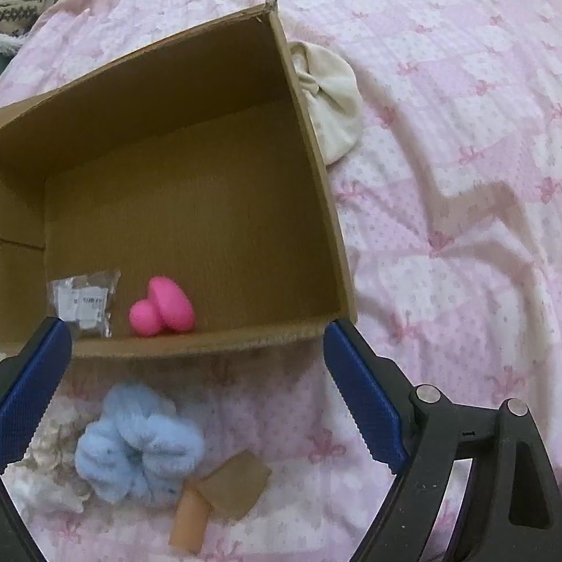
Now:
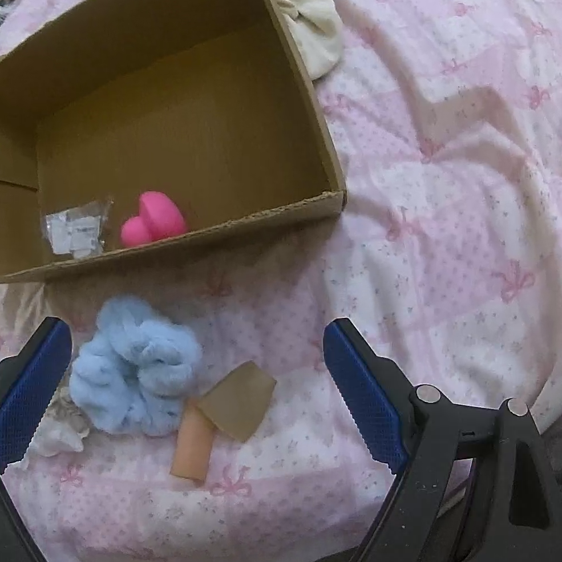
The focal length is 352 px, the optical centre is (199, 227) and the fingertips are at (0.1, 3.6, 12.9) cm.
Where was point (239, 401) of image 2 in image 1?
[236, 485]
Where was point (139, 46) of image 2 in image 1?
[155, 116]
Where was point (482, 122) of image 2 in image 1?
[493, 217]
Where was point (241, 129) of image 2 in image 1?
[254, 219]
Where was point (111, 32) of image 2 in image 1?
[128, 102]
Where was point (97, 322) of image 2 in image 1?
[104, 405]
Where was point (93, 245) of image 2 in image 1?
[99, 317]
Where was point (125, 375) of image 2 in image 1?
[129, 455]
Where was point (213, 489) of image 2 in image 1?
[207, 559]
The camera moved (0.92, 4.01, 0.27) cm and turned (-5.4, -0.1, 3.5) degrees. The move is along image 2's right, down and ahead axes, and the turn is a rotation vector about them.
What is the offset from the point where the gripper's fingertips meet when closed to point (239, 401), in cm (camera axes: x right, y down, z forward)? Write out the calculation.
Same point in image 1: (236, 485)
Lens distortion: too large to triangulate
Depth by eye ≈ 18.1 cm
Right of the camera ≈ 2.3 cm
Down from the camera ≈ 9.8 cm
From the fingertips = (right, down, depth) − fingertips = (2.3, 9.8, 18.1) − (0.1, 3.6, 12.9) = (2.2, 6.2, 5.2) cm
Between the fingers? no
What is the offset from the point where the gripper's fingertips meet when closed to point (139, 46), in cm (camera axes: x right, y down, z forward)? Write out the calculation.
Same point in image 1: (155, 116)
Lens distortion: too large to triangulate
Depth by eye ≈ 27.4 cm
Right of the camera ≈ -5.2 cm
Down from the camera ≈ -15.8 cm
From the fingertips = (right, down, depth) − fingertips = (-5.2, -15.8, 27.4) − (0.1, 3.6, 12.9) = (-5.3, -19.4, 14.5) cm
Between the fingers? no
